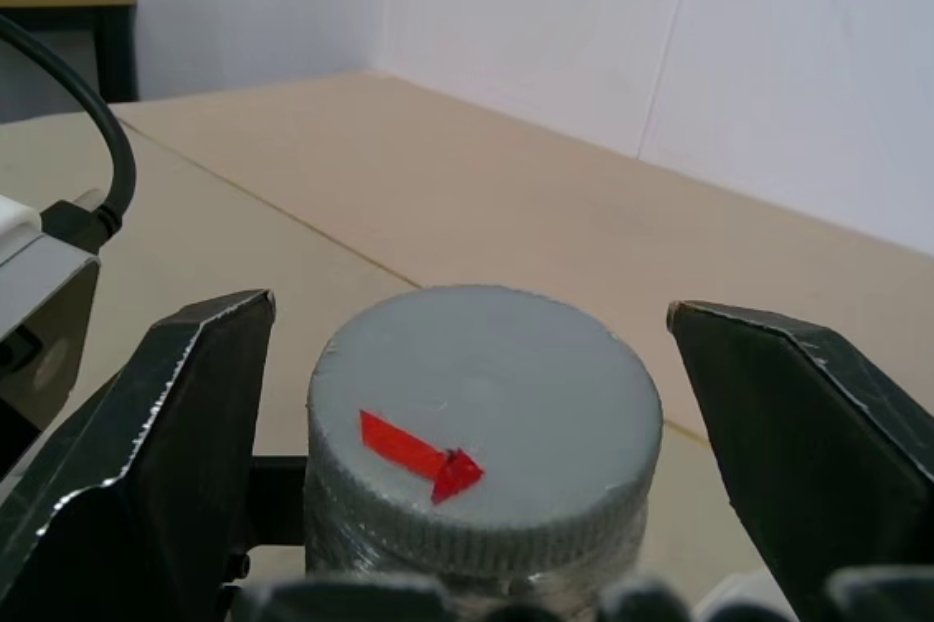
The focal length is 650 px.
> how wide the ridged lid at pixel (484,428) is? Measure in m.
0.043 metres
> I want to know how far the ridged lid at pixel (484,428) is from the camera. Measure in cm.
7.7 centimetres
